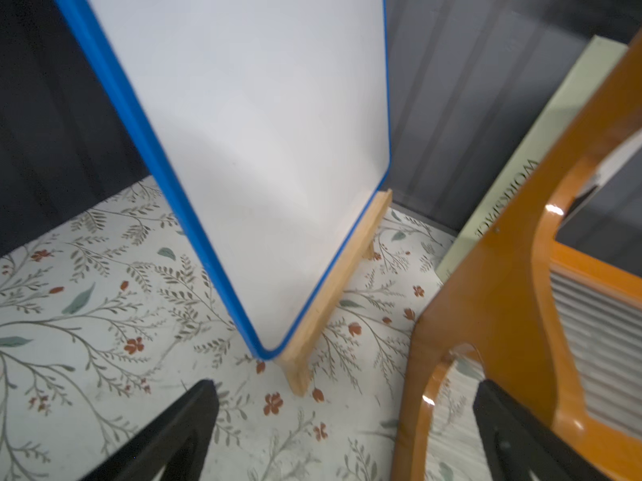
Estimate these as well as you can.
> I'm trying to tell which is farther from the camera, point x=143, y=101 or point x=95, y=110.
Farther: point x=95, y=110
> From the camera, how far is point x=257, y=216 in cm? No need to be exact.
It's roughly 15 cm from the lens.
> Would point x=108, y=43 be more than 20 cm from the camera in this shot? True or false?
false
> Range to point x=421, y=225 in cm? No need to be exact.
Estimated at 44 cm.
